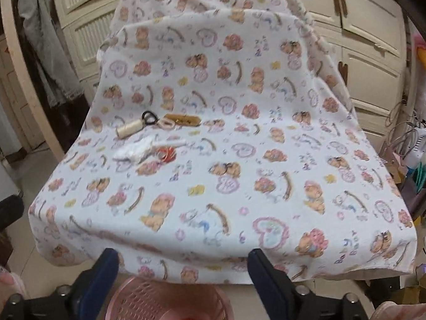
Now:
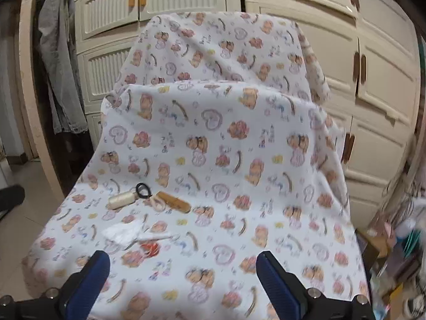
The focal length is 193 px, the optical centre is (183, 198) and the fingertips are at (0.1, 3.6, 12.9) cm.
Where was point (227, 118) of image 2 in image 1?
[221, 33]
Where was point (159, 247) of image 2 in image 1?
[175, 153]
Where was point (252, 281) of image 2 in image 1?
[280, 168]
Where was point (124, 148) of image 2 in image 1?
[125, 80]
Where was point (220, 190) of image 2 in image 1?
[226, 103]
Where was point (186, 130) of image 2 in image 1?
[184, 51]
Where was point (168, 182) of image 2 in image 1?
[174, 105]
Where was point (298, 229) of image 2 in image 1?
[311, 130]
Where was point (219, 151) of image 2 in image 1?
[219, 65]
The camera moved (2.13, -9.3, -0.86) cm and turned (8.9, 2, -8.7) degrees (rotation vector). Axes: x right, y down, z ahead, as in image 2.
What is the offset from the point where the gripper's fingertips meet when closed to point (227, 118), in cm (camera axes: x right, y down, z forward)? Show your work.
In image 1: (221, 33)
Lens distortion: too large to triangulate
Estimated depth ≈ 26.8 cm
Right of the camera ≈ 6.6 cm
Down from the camera ≈ -12.1 cm
From the fingertips = (right, down, depth) - fingertips = (6.6, -12.1, 26.8) - (0.1, 3.6, 12.9) = (6.5, -15.7, 13.9) cm
Between the fingers? no
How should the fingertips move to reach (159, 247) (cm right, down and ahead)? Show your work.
In image 1: (175, 153)
Lens distortion: small
With the camera's turn undone = (175, 153) rotated by (-8.9, -2, 8.7) degrees = (173, 182)
Disparity in y = 182 - 247 = -65 px
Pixels from centre = 182 - 198 = -16 px
Depth = (focal length × move down - pixels from centre × move ahead) / disparity = (193 × (-9.3) - (-16) × (-0.86)) / (-65) = (-1794.9 - 13.76) / (-65) = -1808.66 / (-65) = 27.8 cm
Right of the camera ≈ -3.6 cm
Down from the camera ≈ 7.2 cm
From the fingertips = (right, down, depth) - fingertips = (-3.6, 7.2, 27.8) - (0.1, 3.6, 12.9) = (-3.7, 3.6, 14.9) cm
Between the fingers? no
